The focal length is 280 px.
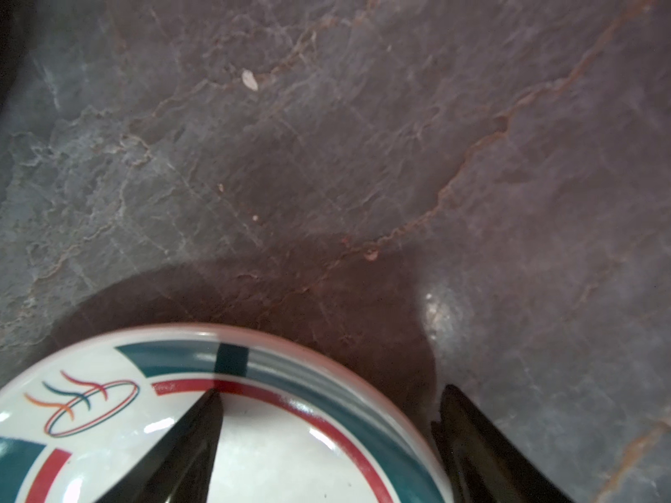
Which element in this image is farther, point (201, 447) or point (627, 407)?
point (627, 407)

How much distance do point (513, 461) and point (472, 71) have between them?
98 millimetres

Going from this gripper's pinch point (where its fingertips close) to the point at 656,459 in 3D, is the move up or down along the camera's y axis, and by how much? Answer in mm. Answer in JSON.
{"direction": "down", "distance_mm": 23}

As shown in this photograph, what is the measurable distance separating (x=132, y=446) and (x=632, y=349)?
175mm

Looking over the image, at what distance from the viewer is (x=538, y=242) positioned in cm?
9.5

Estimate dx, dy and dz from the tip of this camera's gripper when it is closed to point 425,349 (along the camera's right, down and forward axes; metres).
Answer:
(0.035, -0.016, 0.005)

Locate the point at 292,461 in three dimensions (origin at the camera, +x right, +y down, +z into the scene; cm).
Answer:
(-1.5, 6.8, 9.9)

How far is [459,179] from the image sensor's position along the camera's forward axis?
9.1 cm

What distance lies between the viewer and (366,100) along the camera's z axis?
0.087 meters

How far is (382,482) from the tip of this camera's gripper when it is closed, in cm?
3.1

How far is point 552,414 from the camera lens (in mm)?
105

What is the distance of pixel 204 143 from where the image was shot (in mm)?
89

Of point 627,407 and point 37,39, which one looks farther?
point 627,407

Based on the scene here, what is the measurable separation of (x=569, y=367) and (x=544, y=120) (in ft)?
0.259

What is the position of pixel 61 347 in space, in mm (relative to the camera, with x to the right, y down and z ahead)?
(-100, 33, 101)

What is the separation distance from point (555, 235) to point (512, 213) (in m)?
0.016

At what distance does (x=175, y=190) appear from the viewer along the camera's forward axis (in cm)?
9.1

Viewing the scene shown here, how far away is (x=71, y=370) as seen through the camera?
87 mm

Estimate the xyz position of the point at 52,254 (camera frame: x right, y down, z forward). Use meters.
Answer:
(-0.098, 0.001, 0.095)

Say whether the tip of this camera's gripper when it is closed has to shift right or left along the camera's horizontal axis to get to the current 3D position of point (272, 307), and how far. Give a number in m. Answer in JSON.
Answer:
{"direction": "left", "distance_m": 0.018}

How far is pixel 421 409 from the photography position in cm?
10.4

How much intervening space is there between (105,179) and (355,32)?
9.1cm

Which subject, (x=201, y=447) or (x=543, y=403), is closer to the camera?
(x=201, y=447)

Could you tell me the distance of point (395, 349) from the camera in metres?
0.101

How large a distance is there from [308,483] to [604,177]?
0.137 metres
